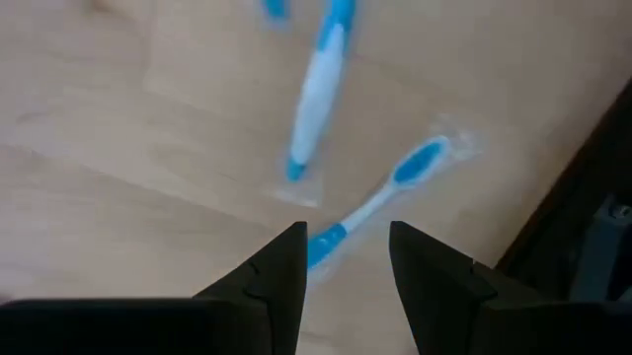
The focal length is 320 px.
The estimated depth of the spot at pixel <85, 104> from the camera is 5.8in.
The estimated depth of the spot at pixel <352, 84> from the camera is 5.7in.
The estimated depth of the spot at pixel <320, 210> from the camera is 6.7in.
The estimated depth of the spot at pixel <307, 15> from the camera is 5.3in.
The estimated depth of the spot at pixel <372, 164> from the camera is 6.3in.
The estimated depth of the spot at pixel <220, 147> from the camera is 6.1in.
